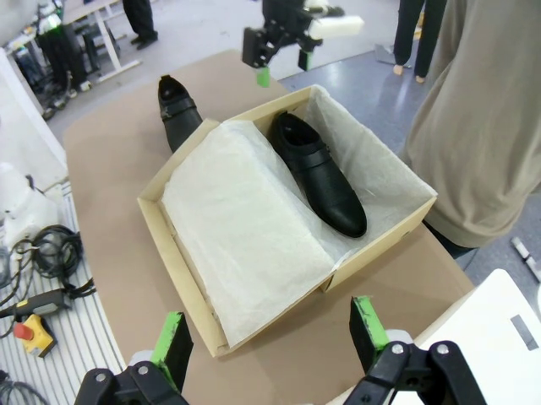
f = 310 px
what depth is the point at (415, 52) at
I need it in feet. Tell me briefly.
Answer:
The estimated depth of the point at (415, 52) from the camera is 6.4 feet.
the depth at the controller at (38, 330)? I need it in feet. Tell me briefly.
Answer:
The estimated depth of the controller at (38, 330) from the camera is 1.7 feet.
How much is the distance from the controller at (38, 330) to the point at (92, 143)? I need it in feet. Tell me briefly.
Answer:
The Euclidean distance from the controller at (38, 330) to the point at (92, 143) measures 1.8 feet.
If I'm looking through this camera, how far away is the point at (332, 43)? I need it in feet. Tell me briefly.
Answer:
Looking through the camera, the point at (332, 43) is about 7.0 feet away.
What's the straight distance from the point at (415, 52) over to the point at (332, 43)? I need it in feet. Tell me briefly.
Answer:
The Euclidean distance from the point at (415, 52) to the point at (332, 43) measures 2.2 feet.
